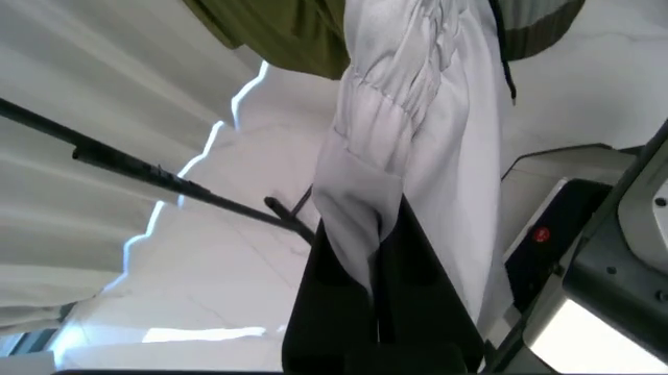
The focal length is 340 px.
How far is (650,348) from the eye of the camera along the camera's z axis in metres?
0.24

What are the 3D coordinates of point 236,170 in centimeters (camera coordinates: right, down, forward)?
(-39.4, -7.9, 139.8)

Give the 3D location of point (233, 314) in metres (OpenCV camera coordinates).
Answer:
(-0.352, 0.444, 1.204)

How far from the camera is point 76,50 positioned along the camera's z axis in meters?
0.99

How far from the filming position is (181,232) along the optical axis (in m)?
1.41

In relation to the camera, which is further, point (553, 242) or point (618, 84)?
point (618, 84)

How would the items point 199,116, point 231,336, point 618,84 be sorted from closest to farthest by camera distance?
point 618,84
point 231,336
point 199,116

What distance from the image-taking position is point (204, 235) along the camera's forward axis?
1359 millimetres

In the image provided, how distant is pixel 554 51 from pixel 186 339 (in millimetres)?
1567

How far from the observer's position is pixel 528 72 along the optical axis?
1.02m

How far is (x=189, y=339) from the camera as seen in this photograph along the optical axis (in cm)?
124.2

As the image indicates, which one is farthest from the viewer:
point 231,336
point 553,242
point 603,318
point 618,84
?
point 231,336

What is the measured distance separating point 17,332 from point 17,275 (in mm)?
332

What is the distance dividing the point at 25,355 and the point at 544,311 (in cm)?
191.3

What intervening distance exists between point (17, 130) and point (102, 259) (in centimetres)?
62.7

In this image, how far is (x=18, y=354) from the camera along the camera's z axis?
54.15 inches

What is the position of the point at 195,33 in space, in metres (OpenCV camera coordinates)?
(-0.487, -0.557, 1.201)

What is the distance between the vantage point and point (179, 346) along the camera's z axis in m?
1.25

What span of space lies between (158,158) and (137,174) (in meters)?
0.85

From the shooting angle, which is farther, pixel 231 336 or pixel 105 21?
pixel 231 336

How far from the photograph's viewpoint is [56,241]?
48.71 inches

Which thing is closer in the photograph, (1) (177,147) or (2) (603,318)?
(2) (603,318)

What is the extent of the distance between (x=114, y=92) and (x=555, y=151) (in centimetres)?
128.9
